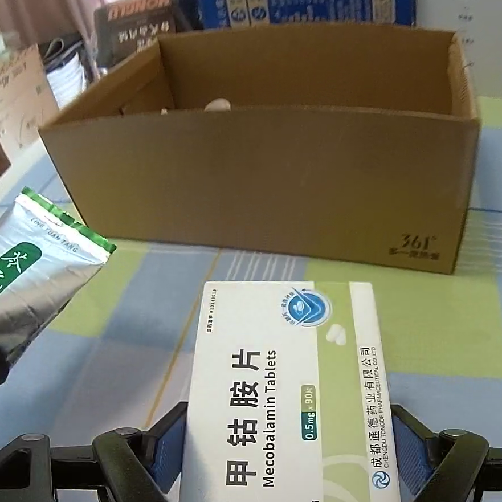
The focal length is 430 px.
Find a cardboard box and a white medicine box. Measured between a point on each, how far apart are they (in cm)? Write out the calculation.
Cardboard box: pixel (267, 189), depth ≈ 28.5 cm
White medicine box: pixel (290, 400), depth ≈ 13.2 cm
Difference across the image ≈ 11.2 cm
Depth difference = 28.5 - 13.2 = 15.3 cm
Straight-line distance = √(difference across the image² + depth difference²) = √(11.2² + 15.3²) = 19.0 cm
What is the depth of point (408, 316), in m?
0.285
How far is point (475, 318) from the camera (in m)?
0.277
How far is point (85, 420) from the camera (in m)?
0.257
